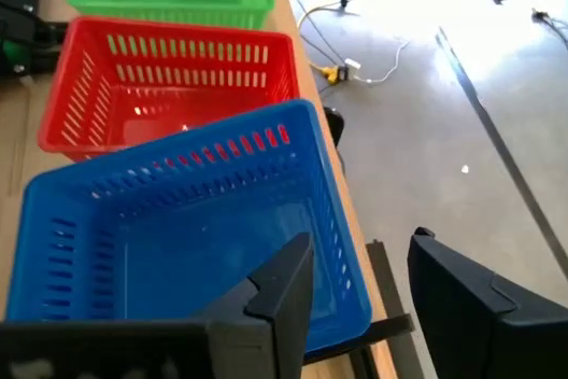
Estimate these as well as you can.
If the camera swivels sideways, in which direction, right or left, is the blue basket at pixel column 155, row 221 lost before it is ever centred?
right

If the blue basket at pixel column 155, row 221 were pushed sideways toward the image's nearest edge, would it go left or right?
left

